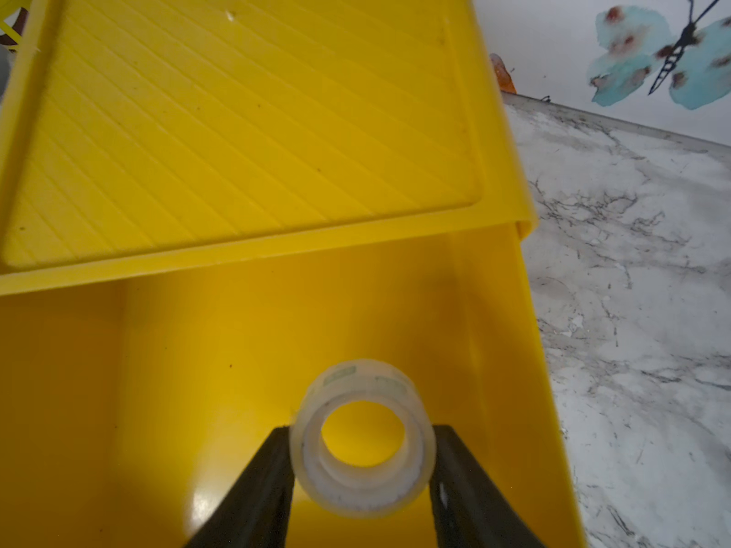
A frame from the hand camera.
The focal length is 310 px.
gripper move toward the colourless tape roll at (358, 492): 1 mm right, then 1 mm down, then 12 mm back
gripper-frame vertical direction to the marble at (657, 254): Down
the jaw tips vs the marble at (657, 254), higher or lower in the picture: Lower
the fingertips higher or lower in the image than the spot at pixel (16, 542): Higher
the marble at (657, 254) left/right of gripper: Right
